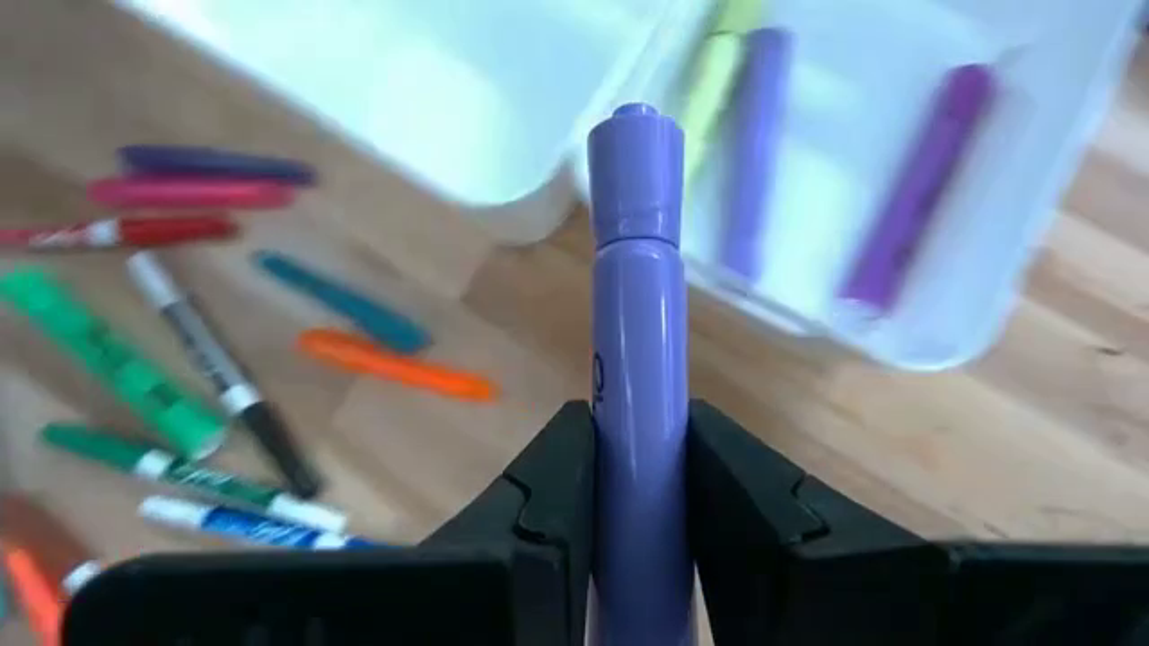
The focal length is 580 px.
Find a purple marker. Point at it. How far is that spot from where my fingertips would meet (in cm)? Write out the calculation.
Where the fingertips would meet: at (641, 423), depth ~ 10.9 cm
Purple marker: at (632, 341), depth ~ 9.4 cm
Ahead = object depth - fingertip depth = 9.4 - 10.9 = -1.5 cm
Right of the fingertips ~ -0.3 cm
Down from the fingertips ~ -1.6 cm
Distance = sqrt(ahead**2 + right**2 + down**2) = sqrt((-1.5)**2 + (-0.3)**2 + (-1.6)**2) = 2.2 cm
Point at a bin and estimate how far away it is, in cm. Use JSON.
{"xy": [934, 216], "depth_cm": 24.3}
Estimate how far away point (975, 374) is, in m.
0.250
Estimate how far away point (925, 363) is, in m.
0.173
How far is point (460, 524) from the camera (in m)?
0.062
